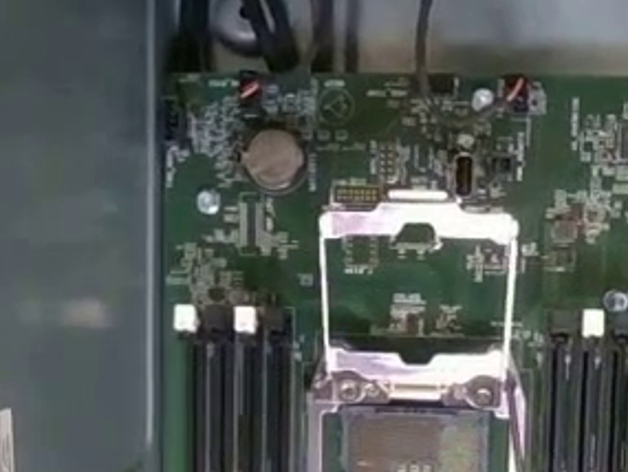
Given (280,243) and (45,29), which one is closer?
(45,29)

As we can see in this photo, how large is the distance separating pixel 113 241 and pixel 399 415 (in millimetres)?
110

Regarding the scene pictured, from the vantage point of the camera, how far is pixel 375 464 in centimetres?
29.6

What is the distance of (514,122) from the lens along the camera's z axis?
11.71 inches

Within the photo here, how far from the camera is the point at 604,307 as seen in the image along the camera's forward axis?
11.30 inches

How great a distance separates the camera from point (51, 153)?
227 millimetres

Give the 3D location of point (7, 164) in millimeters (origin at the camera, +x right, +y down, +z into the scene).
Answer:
(-67, -15, 199)

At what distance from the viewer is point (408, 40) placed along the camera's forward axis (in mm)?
321

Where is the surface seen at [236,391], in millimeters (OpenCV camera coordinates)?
(-27, 55, 304)

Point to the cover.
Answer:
(419,219)

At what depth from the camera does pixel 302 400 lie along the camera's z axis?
303 mm

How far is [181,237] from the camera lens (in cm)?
31.3

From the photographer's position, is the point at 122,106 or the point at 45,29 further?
the point at 122,106

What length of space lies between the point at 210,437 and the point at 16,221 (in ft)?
0.42

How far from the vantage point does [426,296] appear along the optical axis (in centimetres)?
30.0

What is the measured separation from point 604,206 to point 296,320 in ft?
0.37

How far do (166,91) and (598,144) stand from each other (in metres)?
0.15

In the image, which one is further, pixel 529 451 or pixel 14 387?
pixel 529 451
